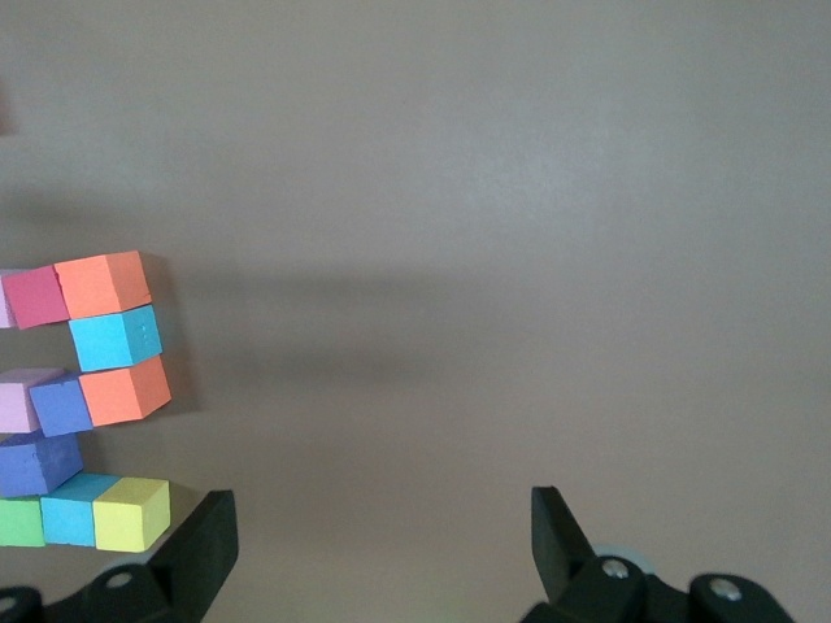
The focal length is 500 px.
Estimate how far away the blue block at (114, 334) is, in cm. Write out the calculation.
Real span ≈ 5.6 cm
Edges: (111, 315), (121, 366)
Apparent span = sqrt((121 - 111)^2 + (366 - 315)^2) = 52 px
Depth = focal length * real span / apparent span = 500 * 5.6 / 52 = 53.8 cm
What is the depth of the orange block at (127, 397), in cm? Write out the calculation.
Real span ≈ 5.8 cm
Edges: (120, 369), (133, 419)
Apparent span = sqrt((133 - 120)^2 + (419 - 369)^2) = 52 px
Depth = focal length * real span / apparent span = 500 * 5.8 / 52 = 55.8 cm
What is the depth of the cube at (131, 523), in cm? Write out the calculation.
Real span ≈ 8.4 cm
Edges: (131, 478), (131, 550)
Apparent span = 550 - 478 = 72 px
Depth = focal length * real span / apparent span = 500 * 8.4 / 72 = 58.3 cm
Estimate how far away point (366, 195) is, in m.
0.551
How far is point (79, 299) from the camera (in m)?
0.530
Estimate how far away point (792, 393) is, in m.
0.562
